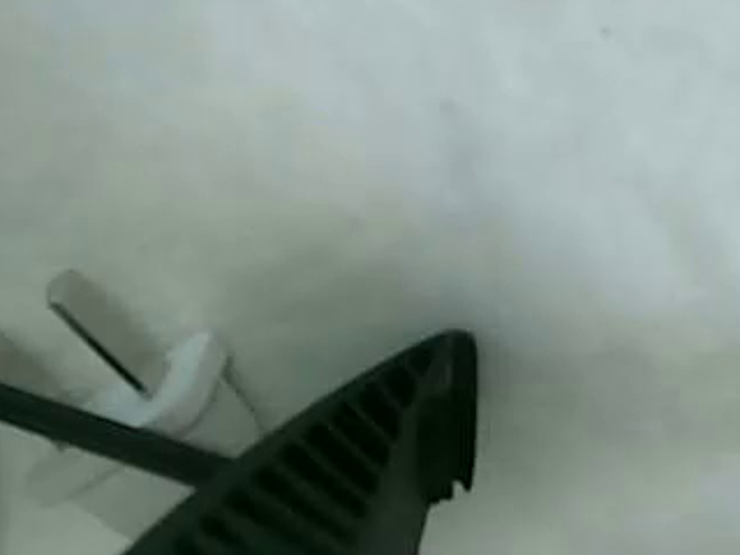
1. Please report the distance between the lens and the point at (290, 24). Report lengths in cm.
13.2 cm from the camera.
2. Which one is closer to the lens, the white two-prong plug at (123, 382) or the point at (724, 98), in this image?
The point at (724, 98) is closest.
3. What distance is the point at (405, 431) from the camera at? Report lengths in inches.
The depth is 4.6 in.
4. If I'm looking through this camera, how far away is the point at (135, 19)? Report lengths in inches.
Around 5.3 in.
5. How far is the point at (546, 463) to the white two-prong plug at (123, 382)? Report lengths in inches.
Straight line: 2.4 in.
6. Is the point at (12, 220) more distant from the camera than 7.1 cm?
Yes
